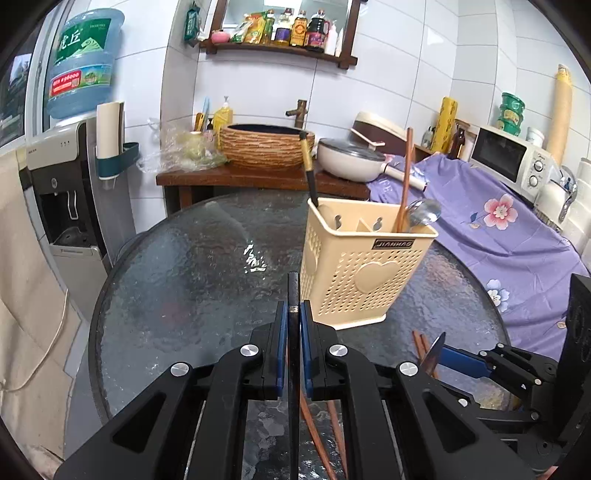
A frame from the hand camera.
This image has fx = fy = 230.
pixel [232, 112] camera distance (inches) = 38
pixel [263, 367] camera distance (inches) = 3
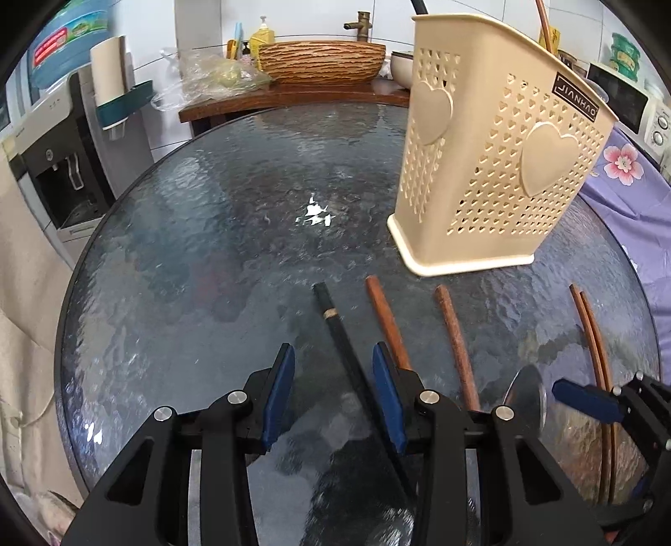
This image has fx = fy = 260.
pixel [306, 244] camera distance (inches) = 7
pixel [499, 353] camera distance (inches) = 5
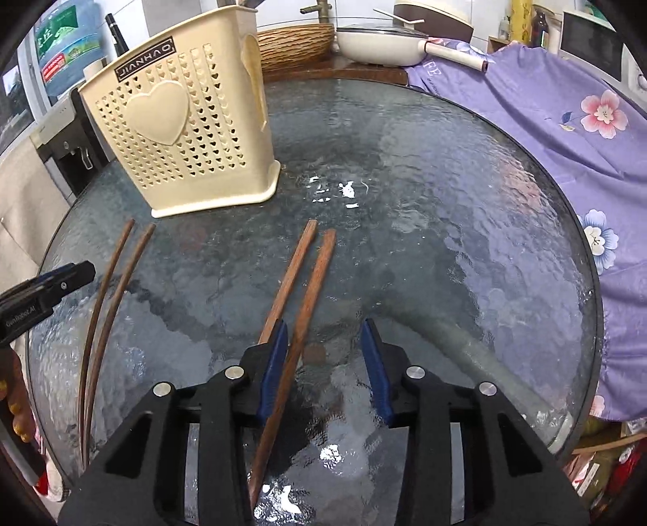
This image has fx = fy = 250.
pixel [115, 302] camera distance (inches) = 6
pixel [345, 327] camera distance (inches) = 5
